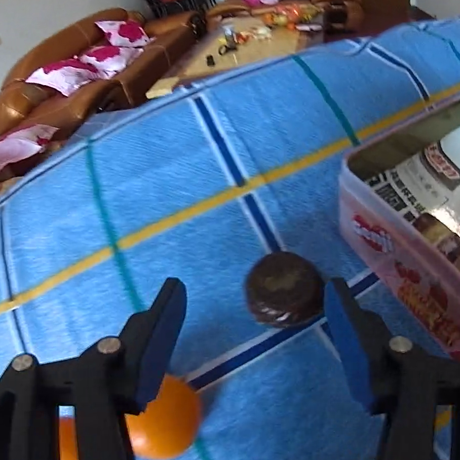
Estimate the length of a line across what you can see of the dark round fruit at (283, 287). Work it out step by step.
Physical size ~ 3.5 cm
Edges: (279, 328), (287, 251)
Apparent size = sqrt((287 - 279)**2 + (328 - 251)**2) = 77 px
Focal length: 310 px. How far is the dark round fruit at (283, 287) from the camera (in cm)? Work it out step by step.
Depth = focal length * physical size / apparent size = 310 * 3.5 / 77 = 14.1 cm
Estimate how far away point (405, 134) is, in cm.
16.1
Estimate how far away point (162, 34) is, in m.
2.505
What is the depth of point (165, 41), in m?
2.290
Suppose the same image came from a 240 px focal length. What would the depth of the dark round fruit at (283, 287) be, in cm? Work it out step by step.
Depth = focal length * physical size / apparent size = 240 * 3.5 / 77 = 10.9 cm
